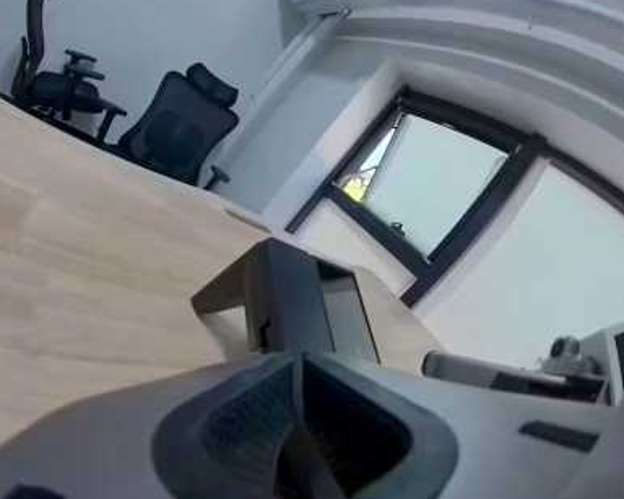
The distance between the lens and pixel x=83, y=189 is 19 cm.
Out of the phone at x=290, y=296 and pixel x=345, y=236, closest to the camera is the phone at x=290, y=296.
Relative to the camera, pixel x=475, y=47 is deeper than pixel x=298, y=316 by 75 cm.
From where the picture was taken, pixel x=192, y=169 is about 119 cm away.
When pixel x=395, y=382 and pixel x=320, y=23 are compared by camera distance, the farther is pixel x=320, y=23.
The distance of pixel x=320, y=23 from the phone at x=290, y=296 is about 205 cm.
